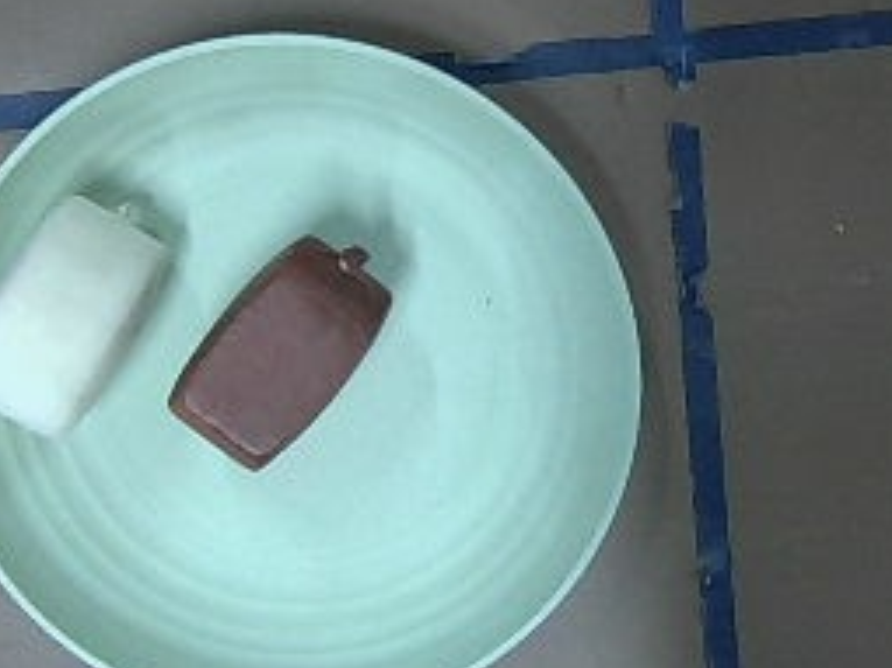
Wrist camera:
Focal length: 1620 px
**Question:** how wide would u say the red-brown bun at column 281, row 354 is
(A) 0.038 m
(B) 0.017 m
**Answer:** (A) 0.038 m

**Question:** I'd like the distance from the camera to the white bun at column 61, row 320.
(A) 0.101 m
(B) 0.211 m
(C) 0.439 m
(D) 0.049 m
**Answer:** (C) 0.439 m

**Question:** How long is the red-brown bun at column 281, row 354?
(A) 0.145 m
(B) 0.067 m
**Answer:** (B) 0.067 m

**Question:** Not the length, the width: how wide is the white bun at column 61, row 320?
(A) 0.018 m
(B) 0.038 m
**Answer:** (B) 0.038 m

